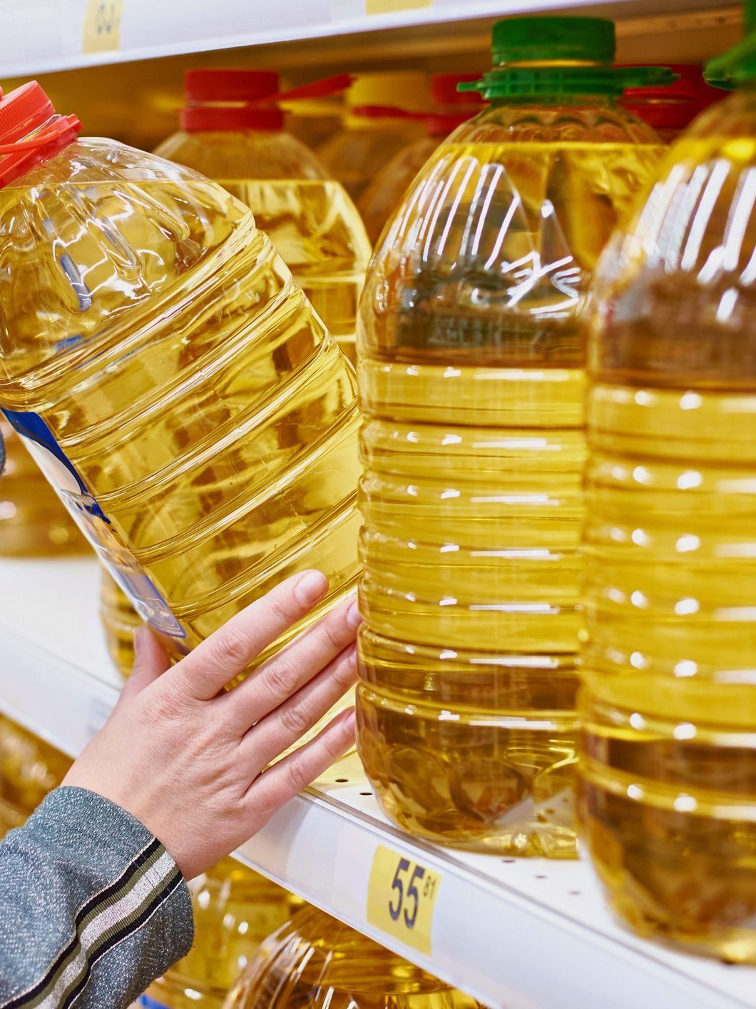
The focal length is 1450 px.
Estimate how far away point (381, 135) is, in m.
1.29
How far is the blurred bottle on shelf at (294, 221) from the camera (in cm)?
112.5
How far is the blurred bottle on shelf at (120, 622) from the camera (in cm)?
122.0
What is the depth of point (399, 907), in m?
0.79
